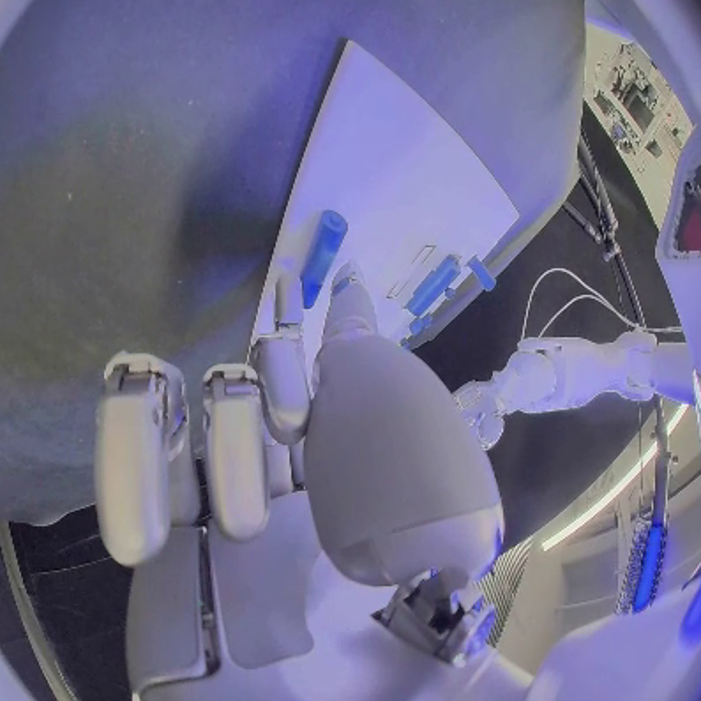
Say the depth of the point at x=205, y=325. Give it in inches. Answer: It's roughly 5 inches from the lens.
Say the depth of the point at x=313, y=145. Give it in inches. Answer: It's roughly 3 inches from the lens.
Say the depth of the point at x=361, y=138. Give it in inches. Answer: It's roughly 3 inches from the lens.
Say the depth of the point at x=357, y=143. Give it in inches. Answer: It's roughly 3 inches from the lens.
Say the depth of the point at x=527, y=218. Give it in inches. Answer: It's roughly 14 inches from the lens.
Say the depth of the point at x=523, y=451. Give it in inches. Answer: It's roughly 37 inches from the lens.
